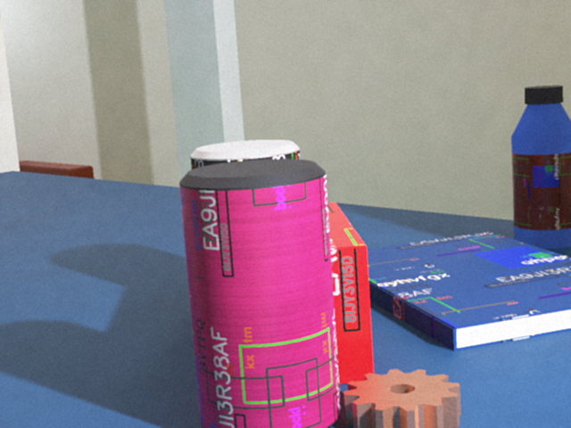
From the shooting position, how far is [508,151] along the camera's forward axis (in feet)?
11.037

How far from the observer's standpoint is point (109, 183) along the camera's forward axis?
1.342m

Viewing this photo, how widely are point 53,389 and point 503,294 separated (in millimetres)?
275

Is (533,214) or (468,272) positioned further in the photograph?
(533,214)

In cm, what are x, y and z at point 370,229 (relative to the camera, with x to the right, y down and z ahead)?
(8.0, 1.5, 88.6)

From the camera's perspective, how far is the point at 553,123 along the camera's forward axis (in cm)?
74.7

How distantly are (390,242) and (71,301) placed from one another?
0.281 meters

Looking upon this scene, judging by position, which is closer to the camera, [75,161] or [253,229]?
[253,229]

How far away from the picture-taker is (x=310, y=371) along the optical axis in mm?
415

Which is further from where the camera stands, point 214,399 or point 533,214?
point 533,214

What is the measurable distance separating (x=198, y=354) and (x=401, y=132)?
2.821 meters

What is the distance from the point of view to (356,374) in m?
0.490

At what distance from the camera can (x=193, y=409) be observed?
1.546 ft

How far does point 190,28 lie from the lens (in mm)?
1841

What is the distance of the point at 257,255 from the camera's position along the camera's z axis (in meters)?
0.399

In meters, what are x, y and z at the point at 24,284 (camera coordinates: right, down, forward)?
(-0.210, 0.057, 0.762)

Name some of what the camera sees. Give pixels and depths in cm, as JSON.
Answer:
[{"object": "bottle", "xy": [542, 170], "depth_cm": 74.9}, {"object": "gear", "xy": [402, 401], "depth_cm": 42.3}]

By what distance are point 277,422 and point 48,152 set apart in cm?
247.2
